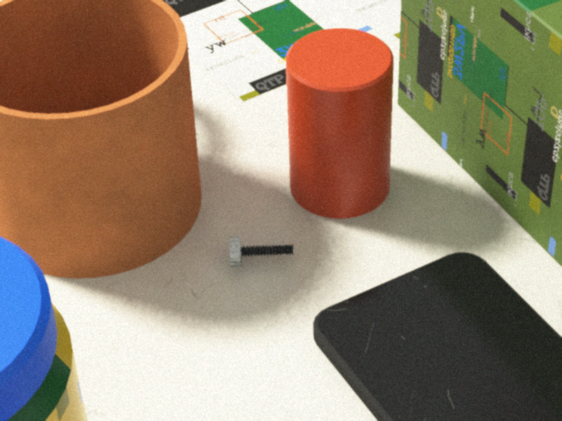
Before I do anything, I need to know how wide the cylinder is. In m, please. Tell me briefly.
The cylinder is approximately 0.040 m in width.
Estimate the actual length of the cylinder. In m, please. Tell me briefly.
Measured along its longest side, the cylinder is about 0.076 m.
Camera distance of the bolt (m)? Tell me briefly.
The z-distance from the camera to the bolt is 0.524 m.
